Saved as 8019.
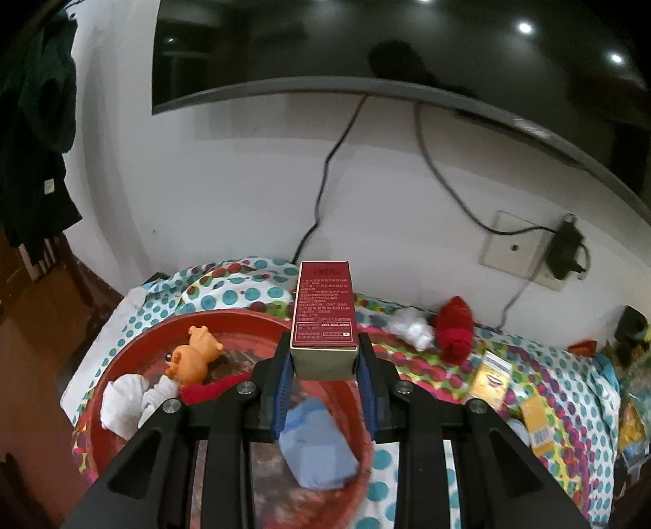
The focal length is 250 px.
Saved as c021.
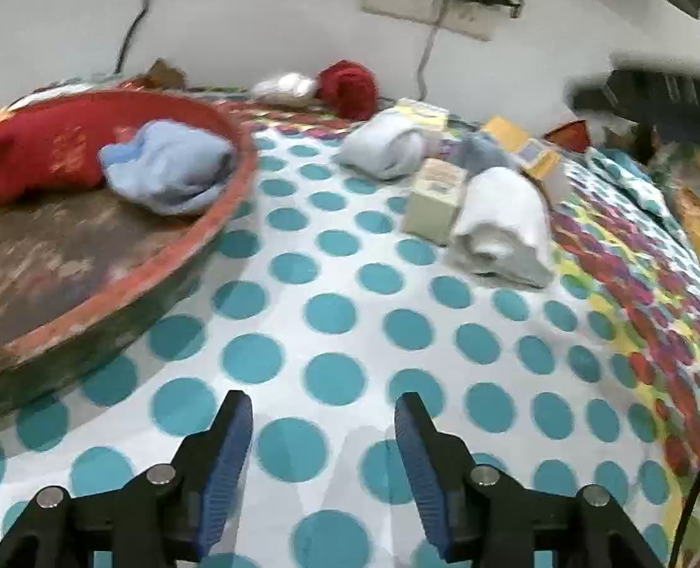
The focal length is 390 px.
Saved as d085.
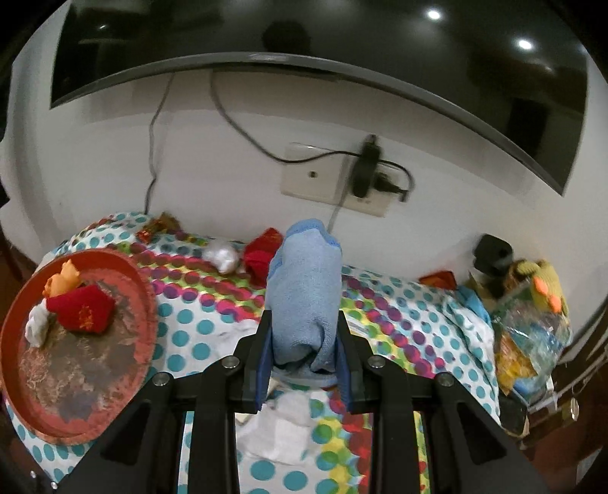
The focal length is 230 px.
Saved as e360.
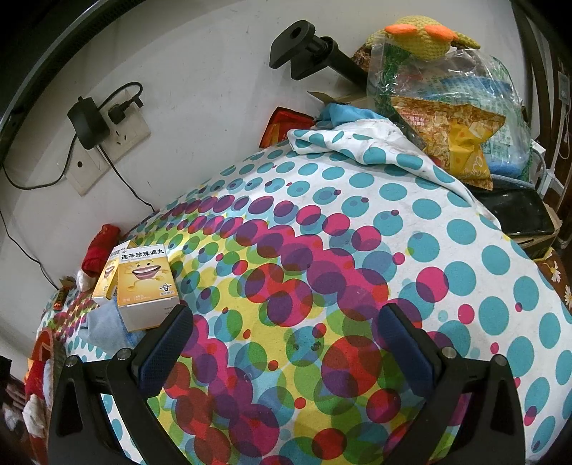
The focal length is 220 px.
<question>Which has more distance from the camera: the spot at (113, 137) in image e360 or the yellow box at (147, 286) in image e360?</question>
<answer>the spot at (113, 137) in image e360</answer>
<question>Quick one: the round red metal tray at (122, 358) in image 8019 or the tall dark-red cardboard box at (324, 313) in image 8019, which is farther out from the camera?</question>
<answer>the round red metal tray</answer>
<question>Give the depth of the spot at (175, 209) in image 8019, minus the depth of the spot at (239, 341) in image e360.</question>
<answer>0.367 m</answer>
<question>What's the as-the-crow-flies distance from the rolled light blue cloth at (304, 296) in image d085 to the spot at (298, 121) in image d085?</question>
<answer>approximately 0.288 m</answer>
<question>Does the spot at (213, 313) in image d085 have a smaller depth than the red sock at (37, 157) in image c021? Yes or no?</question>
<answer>no</answer>
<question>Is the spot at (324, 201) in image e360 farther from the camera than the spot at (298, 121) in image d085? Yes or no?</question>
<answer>no</answer>
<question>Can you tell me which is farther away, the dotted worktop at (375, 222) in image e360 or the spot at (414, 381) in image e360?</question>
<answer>the dotted worktop at (375, 222) in image e360</answer>
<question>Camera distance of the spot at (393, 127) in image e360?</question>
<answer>approximately 0.206 m</answer>
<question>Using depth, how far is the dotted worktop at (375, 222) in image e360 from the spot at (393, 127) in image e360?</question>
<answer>approximately 0.136 m</answer>
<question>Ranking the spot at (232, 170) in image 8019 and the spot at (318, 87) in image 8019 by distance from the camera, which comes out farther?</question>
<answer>the spot at (232, 170) in image 8019</answer>
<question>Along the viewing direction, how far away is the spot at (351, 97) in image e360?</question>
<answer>approximately 0.275 m</answer>
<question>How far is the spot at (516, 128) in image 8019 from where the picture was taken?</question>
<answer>approximately 0.143 m</answer>
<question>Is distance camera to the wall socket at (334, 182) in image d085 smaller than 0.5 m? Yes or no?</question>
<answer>yes</answer>
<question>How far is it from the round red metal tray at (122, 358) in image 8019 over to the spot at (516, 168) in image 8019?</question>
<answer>approximately 0.578 m</answer>
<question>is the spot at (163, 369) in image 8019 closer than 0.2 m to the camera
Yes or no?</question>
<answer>no</answer>
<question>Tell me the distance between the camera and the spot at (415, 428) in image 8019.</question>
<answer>approximately 0.057 m</answer>
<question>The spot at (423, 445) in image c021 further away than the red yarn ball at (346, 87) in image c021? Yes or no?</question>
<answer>no</answer>
